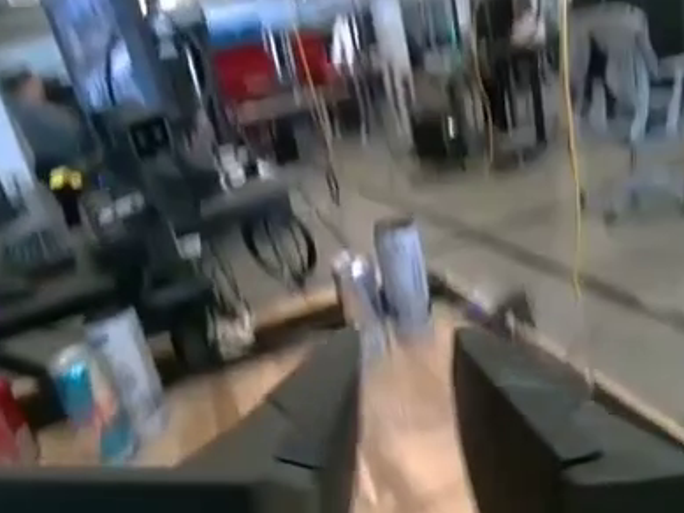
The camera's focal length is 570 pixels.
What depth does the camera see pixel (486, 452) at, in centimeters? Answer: Pixel (486, 452) sits about 8.4 centimeters away.
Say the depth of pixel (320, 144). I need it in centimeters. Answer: Estimated at 501.6 centimeters.
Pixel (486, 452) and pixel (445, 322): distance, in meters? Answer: Straight line: 0.715 meters.
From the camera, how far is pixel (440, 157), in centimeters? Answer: Maybe 514.7 centimeters.
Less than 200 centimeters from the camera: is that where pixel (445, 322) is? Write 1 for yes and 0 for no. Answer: 1
